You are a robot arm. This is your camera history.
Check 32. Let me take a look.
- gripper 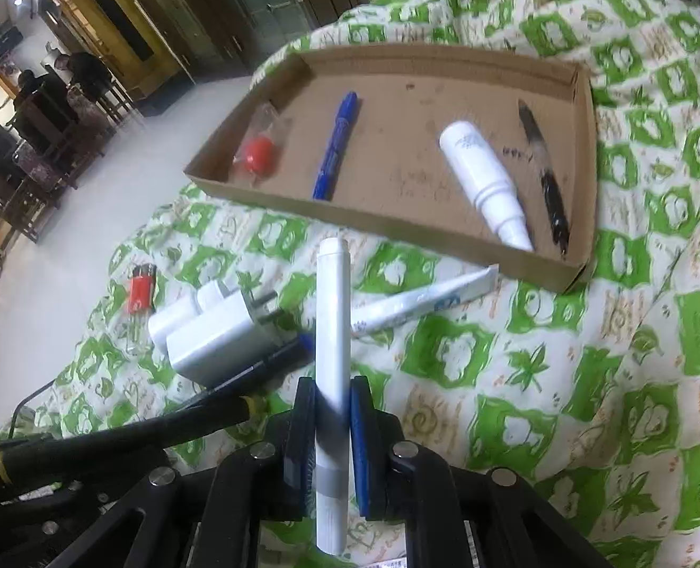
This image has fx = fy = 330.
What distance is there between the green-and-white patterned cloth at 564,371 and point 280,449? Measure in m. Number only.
0.138

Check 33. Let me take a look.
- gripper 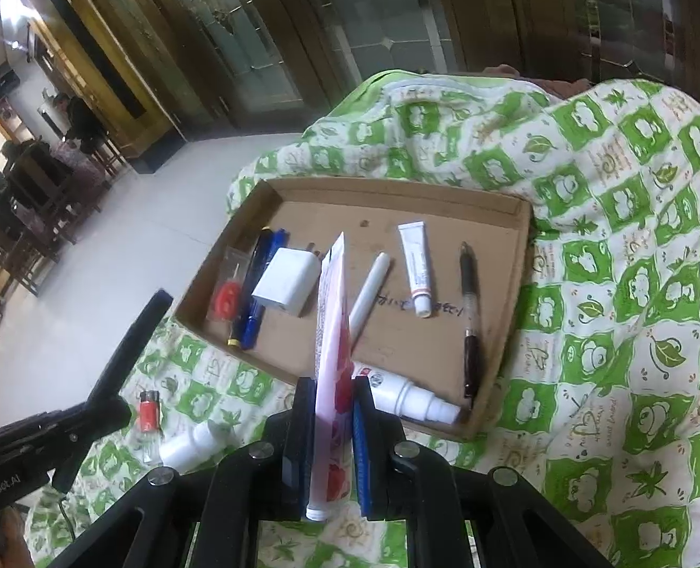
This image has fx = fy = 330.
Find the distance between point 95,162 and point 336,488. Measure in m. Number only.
3.520

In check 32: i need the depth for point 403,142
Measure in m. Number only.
0.230

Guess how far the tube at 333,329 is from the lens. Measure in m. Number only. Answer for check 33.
0.105

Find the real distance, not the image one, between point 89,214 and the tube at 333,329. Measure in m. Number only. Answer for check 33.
3.279

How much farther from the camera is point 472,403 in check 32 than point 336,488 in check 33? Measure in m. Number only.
0.045

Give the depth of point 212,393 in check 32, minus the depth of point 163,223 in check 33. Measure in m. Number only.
-1.427

